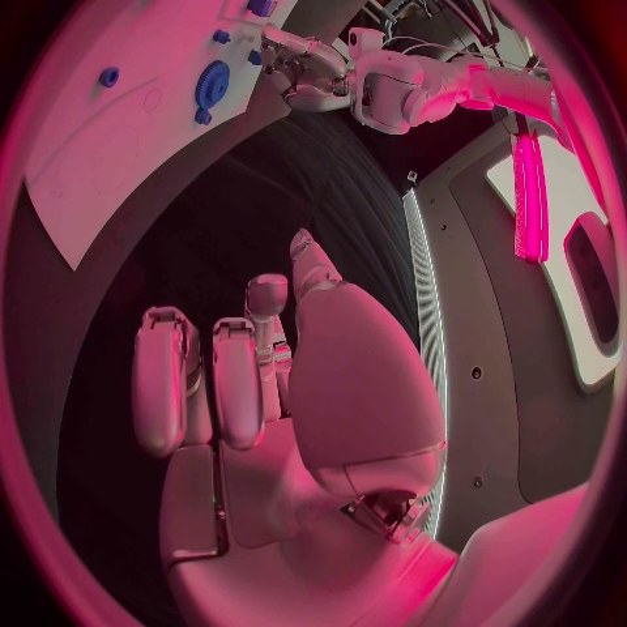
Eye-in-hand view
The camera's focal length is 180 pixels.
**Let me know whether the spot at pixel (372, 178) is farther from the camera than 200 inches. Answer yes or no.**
no

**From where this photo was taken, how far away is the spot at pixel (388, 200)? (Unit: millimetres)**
The z-distance from the camera to the spot at pixel (388, 200) is 1866 millimetres.

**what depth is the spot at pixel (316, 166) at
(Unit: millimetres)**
Along the camera's viewing axis, the spot at pixel (316, 166) is 1045 millimetres out.

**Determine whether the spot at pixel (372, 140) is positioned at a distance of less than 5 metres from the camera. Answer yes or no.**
yes

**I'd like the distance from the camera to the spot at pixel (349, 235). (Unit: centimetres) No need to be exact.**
The depth of the spot at pixel (349, 235) is 106 centimetres.

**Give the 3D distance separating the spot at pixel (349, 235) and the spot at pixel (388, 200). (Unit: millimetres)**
Between the spot at pixel (349, 235) and the spot at pixel (388, 200), the distance is 1298 millimetres.

